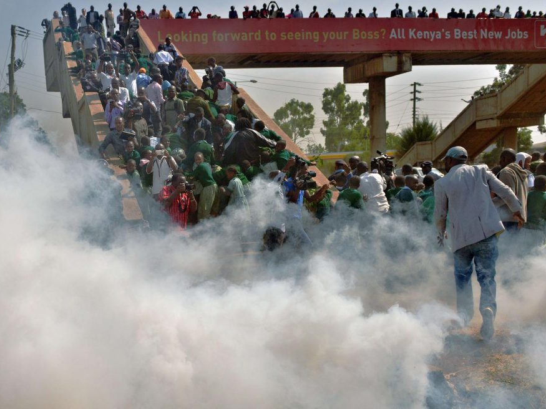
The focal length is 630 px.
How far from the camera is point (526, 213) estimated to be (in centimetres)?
687

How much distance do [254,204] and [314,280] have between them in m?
3.00

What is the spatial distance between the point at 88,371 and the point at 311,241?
4452 millimetres

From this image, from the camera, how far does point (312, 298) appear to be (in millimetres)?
4452

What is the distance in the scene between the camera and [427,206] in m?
7.89

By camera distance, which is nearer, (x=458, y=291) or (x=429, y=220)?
(x=458, y=291)

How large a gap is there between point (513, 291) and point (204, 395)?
3.91 m

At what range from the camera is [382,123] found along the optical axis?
26.2 metres

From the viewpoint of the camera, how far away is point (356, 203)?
794 cm

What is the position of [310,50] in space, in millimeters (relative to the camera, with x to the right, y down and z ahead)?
(1369, -5625, 23170)

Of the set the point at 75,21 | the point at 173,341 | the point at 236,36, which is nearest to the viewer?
the point at 173,341

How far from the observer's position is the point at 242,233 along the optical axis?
7446mm

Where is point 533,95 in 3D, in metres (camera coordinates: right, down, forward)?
(11.68, -4.92, 28.53)

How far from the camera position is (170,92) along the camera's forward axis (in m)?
11.3

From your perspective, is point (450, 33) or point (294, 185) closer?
point (294, 185)

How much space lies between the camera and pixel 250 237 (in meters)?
7.45

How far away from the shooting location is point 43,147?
18.3ft

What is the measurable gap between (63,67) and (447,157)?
12739mm

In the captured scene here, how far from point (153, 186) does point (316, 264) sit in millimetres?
3487

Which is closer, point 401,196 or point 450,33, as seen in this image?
point 401,196

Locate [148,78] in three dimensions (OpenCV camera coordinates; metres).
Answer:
(-2.53, -2.57, 12.86)

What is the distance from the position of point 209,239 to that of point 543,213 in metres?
3.62

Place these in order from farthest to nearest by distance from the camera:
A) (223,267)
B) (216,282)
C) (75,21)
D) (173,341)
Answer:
1. (75,21)
2. (223,267)
3. (216,282)
4. (173,341)
